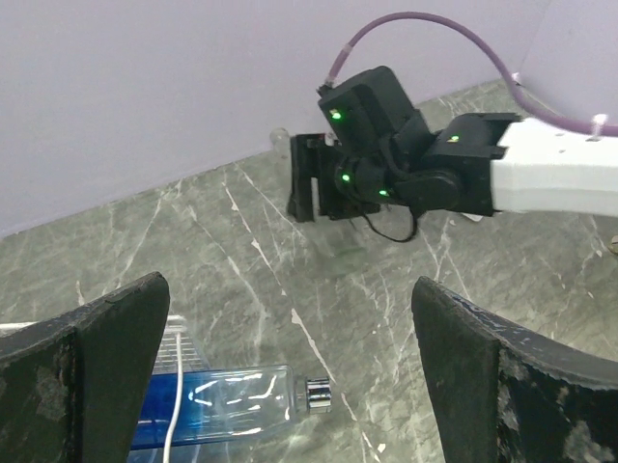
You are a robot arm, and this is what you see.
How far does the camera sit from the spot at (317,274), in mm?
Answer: 526 millimeters.
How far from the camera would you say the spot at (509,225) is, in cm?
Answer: 58.3 centimeters.
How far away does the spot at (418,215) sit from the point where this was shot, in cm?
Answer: 36.4 centimeters.
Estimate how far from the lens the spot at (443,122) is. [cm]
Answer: 72.9 centimeters.
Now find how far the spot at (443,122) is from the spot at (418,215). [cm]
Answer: 42.9 centimeters.
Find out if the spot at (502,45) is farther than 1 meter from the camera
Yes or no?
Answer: No.
